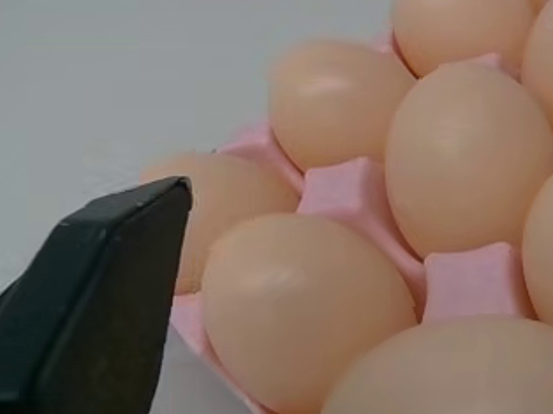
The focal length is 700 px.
What's the depth to point [523, 6]?
[A] 18.0 cm
[B] 5.0 cm
[C] 9.4 cm
[A]
What's the depth to point [284, 145]?
[A] 17.8 cm
[B] 11.0 cm
[A]
What's the depth to point [490, 145]?
[A] 6.2 cm
[B] 13.5 cm
[C] 9.1 cm
[B]
